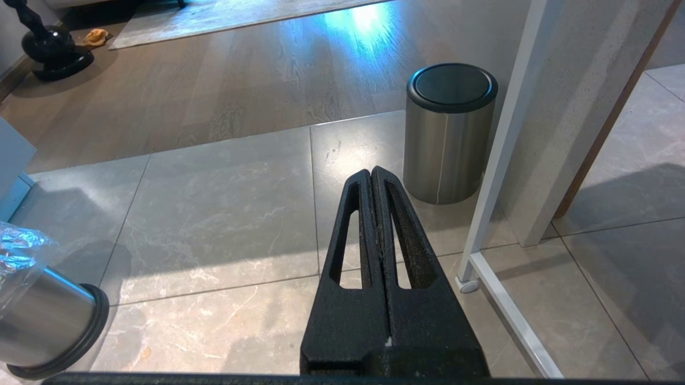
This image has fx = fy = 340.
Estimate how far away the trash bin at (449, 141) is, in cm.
86.1
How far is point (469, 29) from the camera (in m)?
0.899
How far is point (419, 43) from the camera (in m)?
1.492
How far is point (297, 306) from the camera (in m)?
0.790
